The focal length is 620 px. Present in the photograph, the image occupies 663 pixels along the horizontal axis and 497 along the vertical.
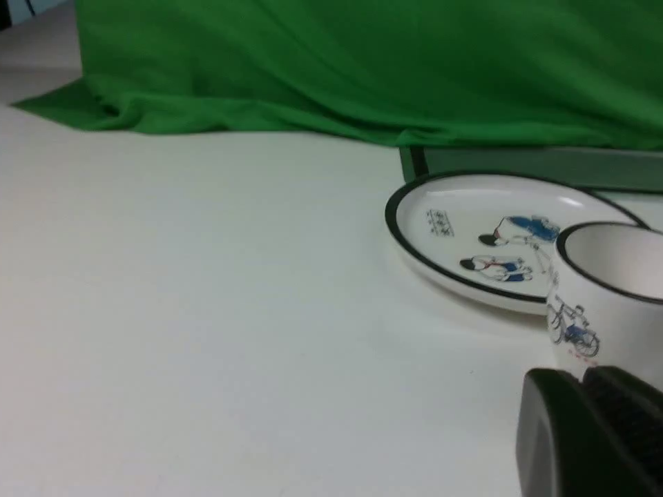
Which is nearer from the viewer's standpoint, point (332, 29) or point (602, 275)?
point (602, 275)

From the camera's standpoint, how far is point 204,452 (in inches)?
11.20

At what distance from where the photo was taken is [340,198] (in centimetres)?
51.7

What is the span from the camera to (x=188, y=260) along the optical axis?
16.70 inches

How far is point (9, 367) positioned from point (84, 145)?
31.1cm

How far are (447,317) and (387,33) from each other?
13.06 inches

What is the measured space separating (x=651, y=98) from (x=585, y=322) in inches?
16.31

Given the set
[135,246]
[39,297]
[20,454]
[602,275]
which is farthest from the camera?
[135,246]

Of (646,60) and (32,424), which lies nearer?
(32,424)

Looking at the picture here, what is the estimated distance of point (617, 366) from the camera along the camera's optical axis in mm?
298

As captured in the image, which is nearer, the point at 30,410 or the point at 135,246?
the point at 30,410

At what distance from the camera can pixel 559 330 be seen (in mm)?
316

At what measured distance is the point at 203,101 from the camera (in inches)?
24.85

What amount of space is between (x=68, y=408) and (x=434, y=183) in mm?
317

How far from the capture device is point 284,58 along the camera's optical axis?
622mm

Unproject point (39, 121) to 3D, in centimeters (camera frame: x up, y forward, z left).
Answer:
(12.8, 63.2, 29.3)

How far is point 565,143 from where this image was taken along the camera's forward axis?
0.627m

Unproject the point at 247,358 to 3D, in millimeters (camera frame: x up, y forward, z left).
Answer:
(-60, 341, 46)

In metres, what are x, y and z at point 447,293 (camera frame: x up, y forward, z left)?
(-0.029, 0.403, -0.075)

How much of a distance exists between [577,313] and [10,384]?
281 mm

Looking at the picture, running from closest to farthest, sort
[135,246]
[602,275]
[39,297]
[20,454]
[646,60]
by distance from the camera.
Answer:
[20,454], [602,275], [39,297], [135,246], [646,60]

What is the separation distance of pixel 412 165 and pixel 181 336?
30.3 cm

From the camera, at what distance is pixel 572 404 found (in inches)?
3.91
